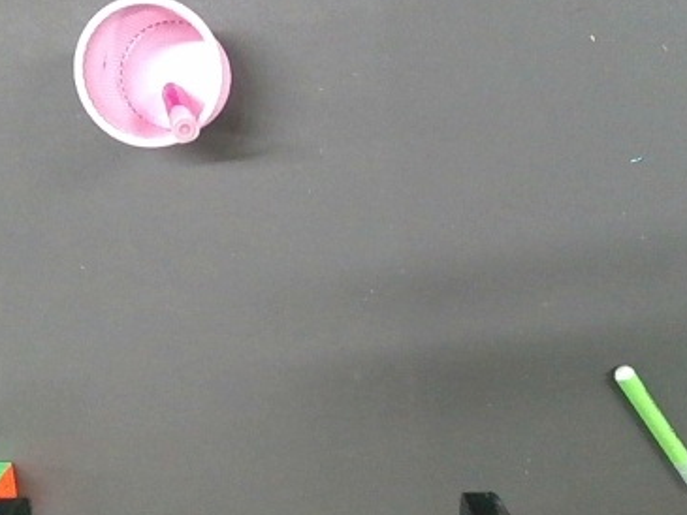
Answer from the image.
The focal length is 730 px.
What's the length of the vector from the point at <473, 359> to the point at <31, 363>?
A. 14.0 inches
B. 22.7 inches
A.
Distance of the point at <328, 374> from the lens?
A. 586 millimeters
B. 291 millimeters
A.
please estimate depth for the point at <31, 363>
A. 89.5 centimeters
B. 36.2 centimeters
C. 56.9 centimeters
C.
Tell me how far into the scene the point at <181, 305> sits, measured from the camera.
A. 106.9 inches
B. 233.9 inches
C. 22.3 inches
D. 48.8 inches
C.
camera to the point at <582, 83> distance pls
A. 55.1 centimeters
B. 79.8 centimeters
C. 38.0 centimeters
A.
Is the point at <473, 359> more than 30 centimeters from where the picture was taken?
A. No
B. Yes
B.
